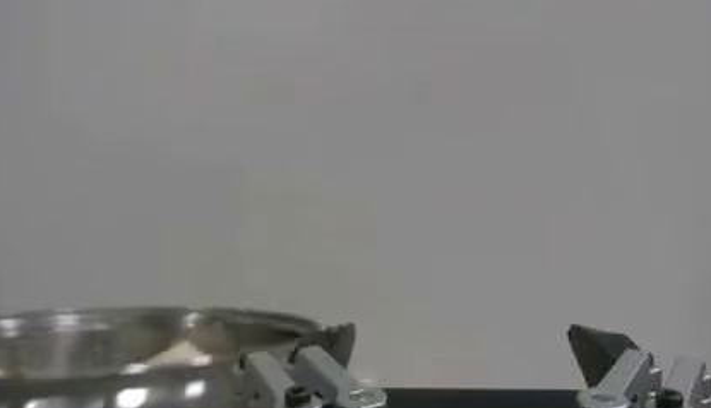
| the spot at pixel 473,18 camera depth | 62.5 centimeters |
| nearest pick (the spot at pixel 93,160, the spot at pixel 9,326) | the spot at pixel 9,326 |
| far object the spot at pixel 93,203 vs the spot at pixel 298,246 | the spot at pixel 93,203 |
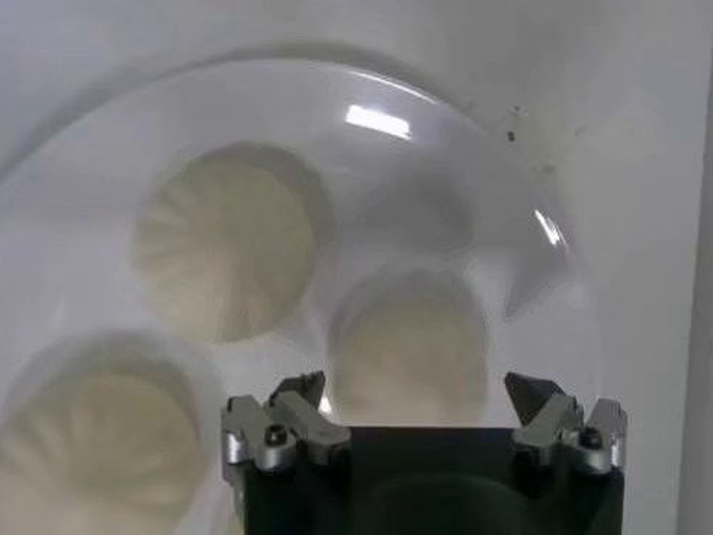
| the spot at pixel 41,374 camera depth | 21.8 centimeters |
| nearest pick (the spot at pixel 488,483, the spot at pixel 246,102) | the spot at pixel 488,483 |
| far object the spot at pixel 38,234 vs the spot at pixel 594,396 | the spot at pixel 594,396 |
